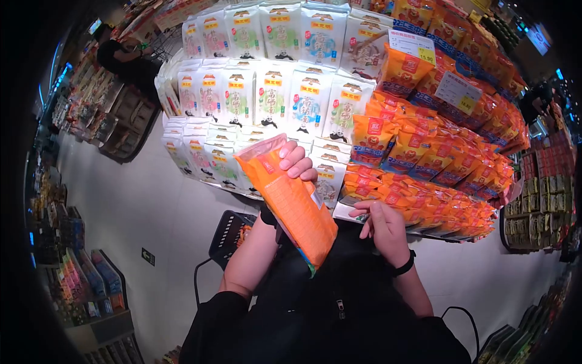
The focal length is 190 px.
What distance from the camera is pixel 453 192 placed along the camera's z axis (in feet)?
1.999

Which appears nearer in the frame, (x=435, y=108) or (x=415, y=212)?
(x=435, y=108)

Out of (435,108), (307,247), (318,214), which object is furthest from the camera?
(435,108)

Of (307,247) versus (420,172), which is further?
(420,172)

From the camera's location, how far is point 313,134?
64.6cm

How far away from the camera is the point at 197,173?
0.806m

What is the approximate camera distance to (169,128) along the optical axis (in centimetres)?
66.3

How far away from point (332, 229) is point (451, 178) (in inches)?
23.89

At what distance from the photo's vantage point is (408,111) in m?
0.509

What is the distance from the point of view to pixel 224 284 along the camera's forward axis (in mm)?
361

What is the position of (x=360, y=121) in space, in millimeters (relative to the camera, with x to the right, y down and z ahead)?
(157, -177, 504)

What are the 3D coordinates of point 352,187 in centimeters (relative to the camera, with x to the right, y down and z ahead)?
(15.4, 1.3, 60.9)

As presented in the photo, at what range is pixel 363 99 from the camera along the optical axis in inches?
20.88

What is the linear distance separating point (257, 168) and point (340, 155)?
423 millimetres

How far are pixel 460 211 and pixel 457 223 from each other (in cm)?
5.7

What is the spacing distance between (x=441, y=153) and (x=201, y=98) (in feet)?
3.022

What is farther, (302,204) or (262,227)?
(262,227)

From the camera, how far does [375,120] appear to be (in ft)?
1.661

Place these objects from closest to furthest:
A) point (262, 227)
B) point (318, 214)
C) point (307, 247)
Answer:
point (307, 247) < point (318, 214) < point (262, 227)

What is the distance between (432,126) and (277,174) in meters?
0.552

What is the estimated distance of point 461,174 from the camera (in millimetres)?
538

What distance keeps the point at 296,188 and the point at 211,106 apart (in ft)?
1.945

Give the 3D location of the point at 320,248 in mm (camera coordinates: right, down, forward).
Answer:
(25, 110, 301)
